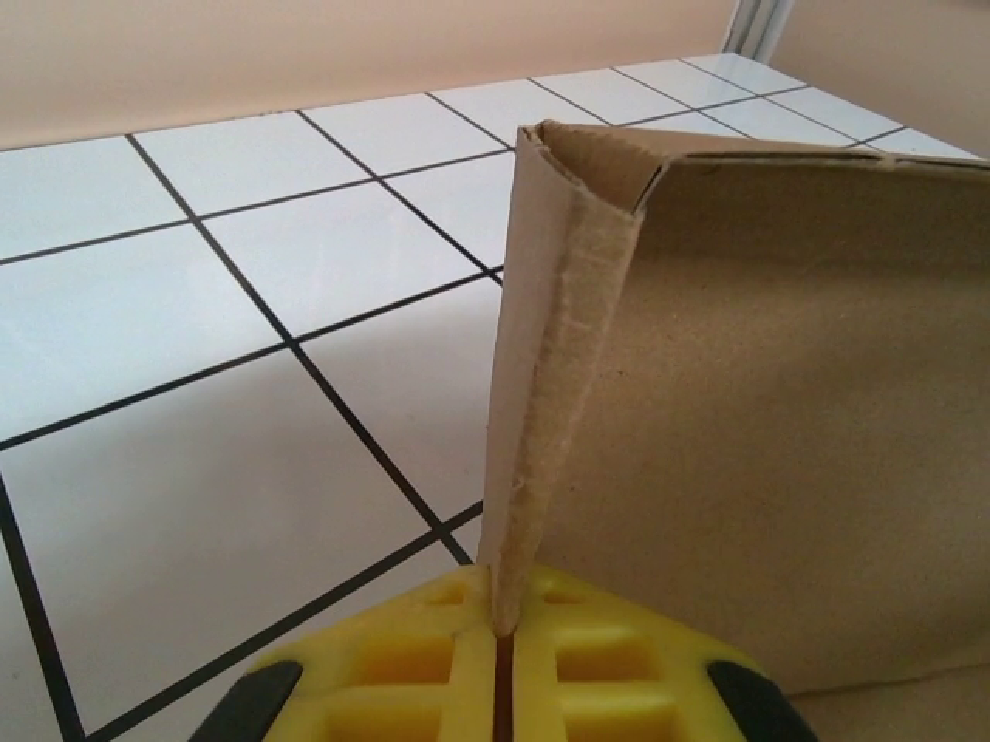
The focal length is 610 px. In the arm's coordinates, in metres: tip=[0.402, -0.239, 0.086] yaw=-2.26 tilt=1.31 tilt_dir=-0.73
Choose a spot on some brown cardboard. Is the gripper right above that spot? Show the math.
Brown cardboard: at (740, 421)
Spot straight below the gripper: (501, 597)
Gap right in the image ~ 0.047 m
Gap up in the image ~ 0.037 m
Image right, in the arm's axes = (cos(yaw), sin(yaw)) = (cos(-2.26), sin(-2.26)) = (-0.636, -0.772)
Image up, in the arm's axes = (-sin(yaw), cos(yaw)) = (0.772, -0.636)
Move = gap right * image right + gap up * image up = 0.047 * (-0.636, -0.772) + 0.037 * (0.772, -0.636) = (-0.001, -0.060) m
Target = tip + move = (0.402, -0.239) + (-0.001, -0.060) = (0.401, -0.299) m
Distance to move = sqrt((-0.001)**2 + (-0.060)**2) = 0.060 m
Lined up (within 0.02 m)? 0.060 >= 0.02, so no
